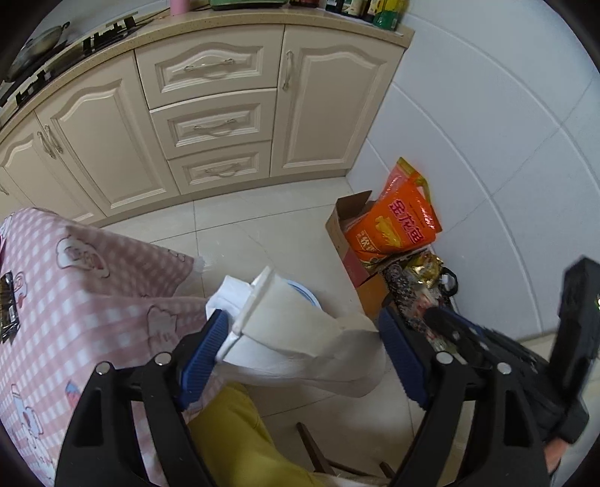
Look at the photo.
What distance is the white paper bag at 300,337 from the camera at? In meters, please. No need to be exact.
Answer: 0.11 meters.
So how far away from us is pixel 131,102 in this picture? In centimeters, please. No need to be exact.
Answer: 42 centimeters.
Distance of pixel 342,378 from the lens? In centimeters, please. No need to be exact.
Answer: 11 centimeters.
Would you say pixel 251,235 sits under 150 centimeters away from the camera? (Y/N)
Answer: Y.
